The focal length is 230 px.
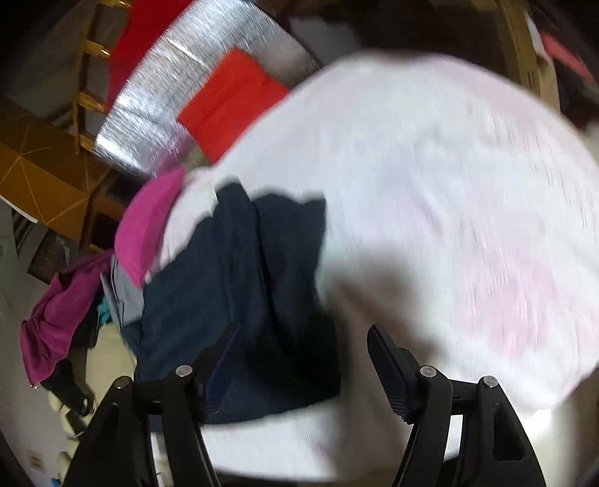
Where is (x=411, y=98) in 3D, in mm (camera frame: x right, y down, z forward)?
(148, -224, 228)

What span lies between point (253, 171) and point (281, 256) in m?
0.29

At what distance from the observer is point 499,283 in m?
0.11

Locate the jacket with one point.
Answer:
(240,285)

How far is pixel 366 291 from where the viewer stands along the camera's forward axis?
0.584 feet

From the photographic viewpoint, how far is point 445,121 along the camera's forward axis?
0.600ft

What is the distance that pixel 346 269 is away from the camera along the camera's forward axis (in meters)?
0.20

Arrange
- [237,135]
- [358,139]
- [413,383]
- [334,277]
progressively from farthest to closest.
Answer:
[237,135]
[358,139]
[334,277]
[413,383]

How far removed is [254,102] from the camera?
61.0 cm

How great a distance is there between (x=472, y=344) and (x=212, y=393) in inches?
5.84

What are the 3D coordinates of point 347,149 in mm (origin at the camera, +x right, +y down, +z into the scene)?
(57, -143, 263)

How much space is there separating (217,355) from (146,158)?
3.777 ft

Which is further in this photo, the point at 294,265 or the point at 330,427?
the point at 294,265

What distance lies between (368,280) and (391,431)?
12.1 centimetres

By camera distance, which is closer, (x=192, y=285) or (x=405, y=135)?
(x=405, y=135)

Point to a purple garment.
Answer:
[60,300]

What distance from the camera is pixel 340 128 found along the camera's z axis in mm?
292

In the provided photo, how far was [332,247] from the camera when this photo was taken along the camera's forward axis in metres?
0.22

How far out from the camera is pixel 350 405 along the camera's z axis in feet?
0.48
